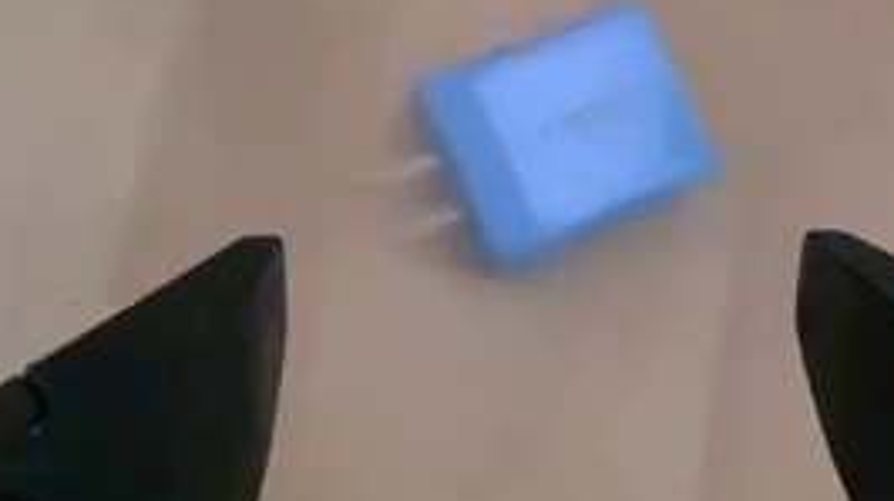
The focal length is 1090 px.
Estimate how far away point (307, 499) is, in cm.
23.8
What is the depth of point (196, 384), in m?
0.079
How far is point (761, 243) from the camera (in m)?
0.263
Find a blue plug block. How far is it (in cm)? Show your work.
Pixel: (556, 132)
Endpoints: (443, 188), (680, 74)
Apparent size = √((680 - 443)² + (188 - 74)²) = 263 px
Physical size ≈ 5.8 cm
Depth = focal length · physical size / apparent size = 1090 · 5.8 / 263 = 24.0 cm
